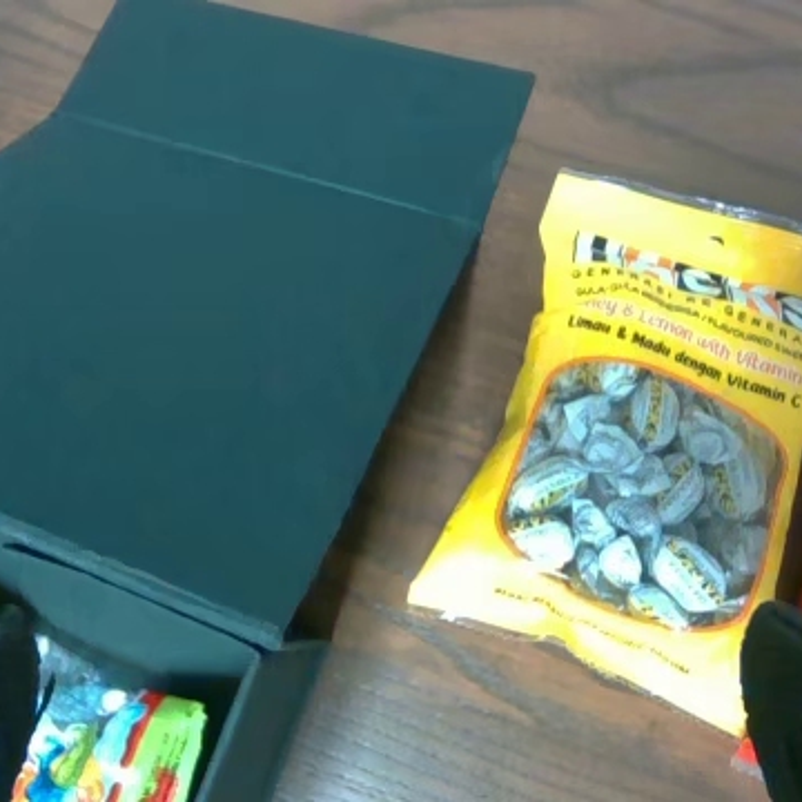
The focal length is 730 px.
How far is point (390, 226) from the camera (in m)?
0.286
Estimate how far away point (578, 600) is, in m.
0.223
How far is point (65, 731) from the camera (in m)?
0.234
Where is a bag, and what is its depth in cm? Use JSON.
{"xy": [611, 546], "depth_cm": 22.4}
